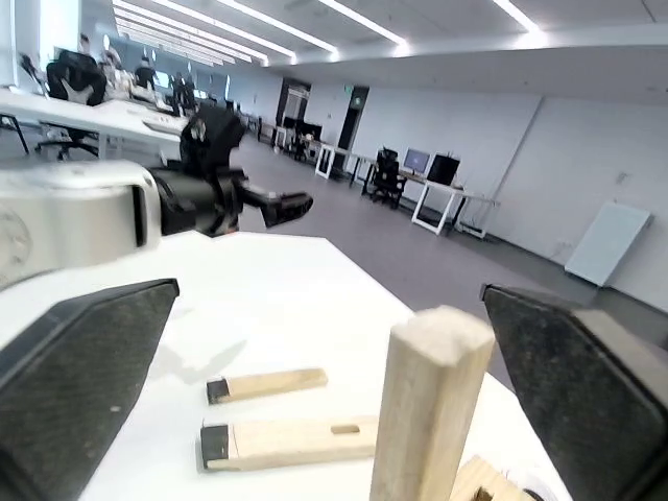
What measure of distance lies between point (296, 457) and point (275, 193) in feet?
0.778

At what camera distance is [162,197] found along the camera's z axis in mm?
245

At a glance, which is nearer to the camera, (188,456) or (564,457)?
(564,457)

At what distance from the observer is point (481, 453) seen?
35.2cm

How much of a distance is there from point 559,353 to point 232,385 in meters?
0.321

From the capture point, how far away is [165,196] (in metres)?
0.247

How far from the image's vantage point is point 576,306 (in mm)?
65

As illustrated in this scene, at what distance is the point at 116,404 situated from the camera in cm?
6.7

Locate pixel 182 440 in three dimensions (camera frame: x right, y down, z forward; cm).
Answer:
(-13.0, 14.9, 27.4)

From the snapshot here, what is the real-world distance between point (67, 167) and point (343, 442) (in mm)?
316

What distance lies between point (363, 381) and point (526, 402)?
0.350m

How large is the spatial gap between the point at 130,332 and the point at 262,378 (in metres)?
0.297

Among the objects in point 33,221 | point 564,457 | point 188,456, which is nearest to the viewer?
point 564,457

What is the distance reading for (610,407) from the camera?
0.172ft

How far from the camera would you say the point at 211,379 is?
0.342 metres

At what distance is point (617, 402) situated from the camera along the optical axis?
0.051m

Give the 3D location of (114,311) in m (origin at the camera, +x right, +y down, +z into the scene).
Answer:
(-0.046, 0.009, 0.066)

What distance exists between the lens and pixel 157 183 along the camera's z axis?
0.247 meters

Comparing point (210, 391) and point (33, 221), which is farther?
point (210, 391)

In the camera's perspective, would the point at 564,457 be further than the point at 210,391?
No

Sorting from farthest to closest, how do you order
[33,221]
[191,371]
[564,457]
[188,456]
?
[191,371]
[188,456]
[33,221]
[564,457]

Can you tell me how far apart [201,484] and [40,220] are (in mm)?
217

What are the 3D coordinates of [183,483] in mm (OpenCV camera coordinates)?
(-116, 166, 244)
